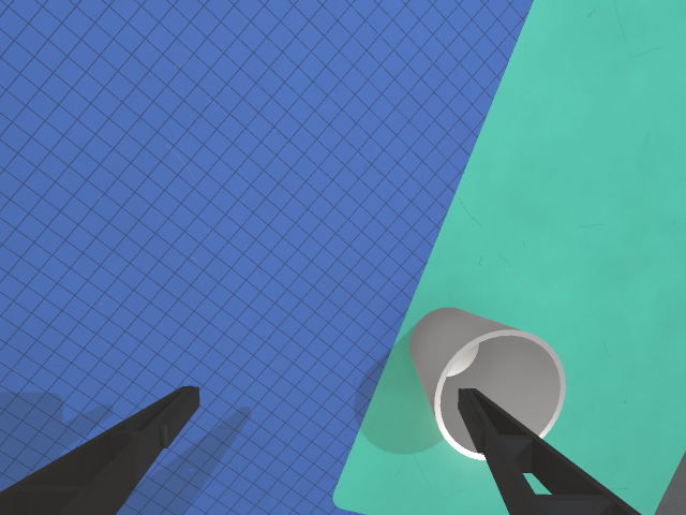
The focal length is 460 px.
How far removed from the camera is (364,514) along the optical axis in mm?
322

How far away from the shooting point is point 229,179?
10.53 inches

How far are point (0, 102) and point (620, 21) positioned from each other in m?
0.36

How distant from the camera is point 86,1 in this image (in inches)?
9.46

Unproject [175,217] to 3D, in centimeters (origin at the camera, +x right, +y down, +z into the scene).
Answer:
(-9.6, -2.3, 26.6)

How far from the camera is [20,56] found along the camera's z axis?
24.0 cm

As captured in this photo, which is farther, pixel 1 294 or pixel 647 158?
pixel 647 158

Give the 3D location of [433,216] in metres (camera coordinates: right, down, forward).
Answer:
(0.057, -0.026, 0.291)

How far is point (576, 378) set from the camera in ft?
1.08

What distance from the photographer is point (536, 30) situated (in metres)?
0.28

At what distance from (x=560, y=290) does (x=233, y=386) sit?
22.5cm

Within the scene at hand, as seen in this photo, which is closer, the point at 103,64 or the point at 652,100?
the point at 103,64

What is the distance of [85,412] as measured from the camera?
0.28 metres

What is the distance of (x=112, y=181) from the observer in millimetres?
258

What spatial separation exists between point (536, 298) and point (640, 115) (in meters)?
0.14

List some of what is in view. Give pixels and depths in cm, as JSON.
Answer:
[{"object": "cup", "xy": [488, 369], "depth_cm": 29.4}]

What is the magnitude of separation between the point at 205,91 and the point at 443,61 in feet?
0.46

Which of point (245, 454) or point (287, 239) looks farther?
point (245, 454)
